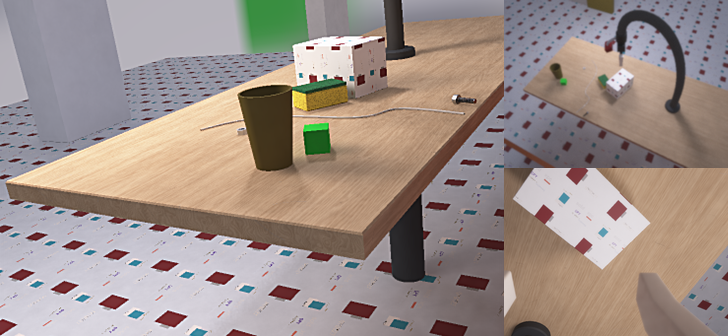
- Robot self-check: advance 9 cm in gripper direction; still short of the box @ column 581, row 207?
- yes
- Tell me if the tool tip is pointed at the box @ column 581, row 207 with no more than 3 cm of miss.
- yes
